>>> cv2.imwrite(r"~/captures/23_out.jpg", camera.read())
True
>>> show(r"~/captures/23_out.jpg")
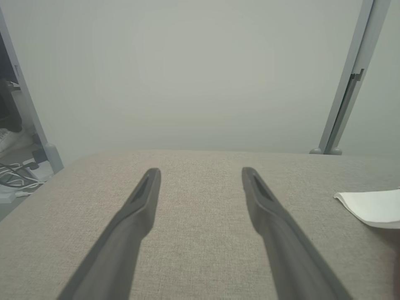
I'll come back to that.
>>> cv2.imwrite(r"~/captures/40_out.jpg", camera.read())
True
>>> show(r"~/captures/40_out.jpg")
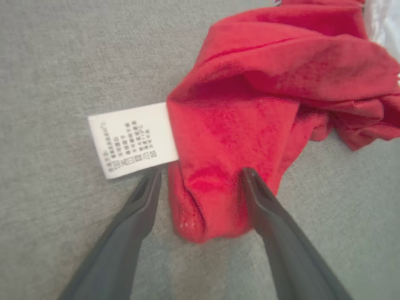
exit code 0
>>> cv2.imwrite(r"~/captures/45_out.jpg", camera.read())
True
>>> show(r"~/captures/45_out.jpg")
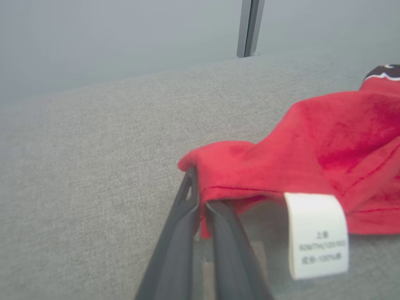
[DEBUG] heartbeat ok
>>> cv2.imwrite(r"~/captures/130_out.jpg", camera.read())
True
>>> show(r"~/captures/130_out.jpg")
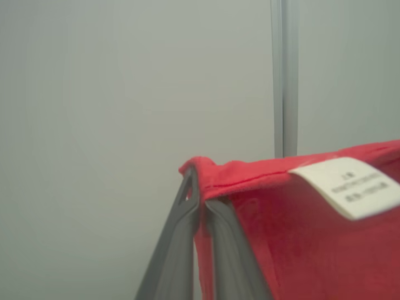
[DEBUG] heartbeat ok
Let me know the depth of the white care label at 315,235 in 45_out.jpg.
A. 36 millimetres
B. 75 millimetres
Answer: B. 75 millimetres
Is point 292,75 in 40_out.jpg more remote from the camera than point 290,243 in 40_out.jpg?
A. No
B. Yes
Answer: B. Yes
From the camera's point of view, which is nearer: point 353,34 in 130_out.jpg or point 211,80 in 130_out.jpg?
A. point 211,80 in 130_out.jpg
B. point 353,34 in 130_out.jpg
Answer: A. point 211,80 in 130_out.jpg
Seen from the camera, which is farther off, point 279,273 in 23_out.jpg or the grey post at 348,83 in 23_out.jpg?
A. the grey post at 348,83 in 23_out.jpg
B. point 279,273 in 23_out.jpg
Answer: A. the grey post at 348,83 in 23_out.jpg
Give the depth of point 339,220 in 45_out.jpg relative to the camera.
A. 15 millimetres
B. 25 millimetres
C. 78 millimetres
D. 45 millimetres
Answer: C. 78 millimetres
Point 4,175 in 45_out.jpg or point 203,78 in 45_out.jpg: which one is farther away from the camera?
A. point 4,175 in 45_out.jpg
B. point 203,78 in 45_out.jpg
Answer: B. point 203,78 in 45_out.jpg
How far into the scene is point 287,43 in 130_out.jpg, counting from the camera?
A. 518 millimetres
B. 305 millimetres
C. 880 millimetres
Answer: A. 518 millimetres
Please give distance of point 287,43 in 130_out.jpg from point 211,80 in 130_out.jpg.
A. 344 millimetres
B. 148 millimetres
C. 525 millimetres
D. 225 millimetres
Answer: D. 225 millimetres
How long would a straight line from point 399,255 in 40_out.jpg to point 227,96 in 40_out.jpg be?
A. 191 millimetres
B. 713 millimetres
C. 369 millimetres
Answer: A. 191 millimetres
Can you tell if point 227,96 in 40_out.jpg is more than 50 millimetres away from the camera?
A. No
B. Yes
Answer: B. Yes
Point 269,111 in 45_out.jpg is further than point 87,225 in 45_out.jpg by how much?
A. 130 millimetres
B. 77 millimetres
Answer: B. 77 millimetres
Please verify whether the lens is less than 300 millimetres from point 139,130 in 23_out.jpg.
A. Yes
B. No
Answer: B. No
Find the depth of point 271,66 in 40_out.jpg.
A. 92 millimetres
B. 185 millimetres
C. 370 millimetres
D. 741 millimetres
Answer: A. 92 millimetres
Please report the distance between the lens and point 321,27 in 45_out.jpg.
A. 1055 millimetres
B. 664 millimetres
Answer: B. 664 millimetres
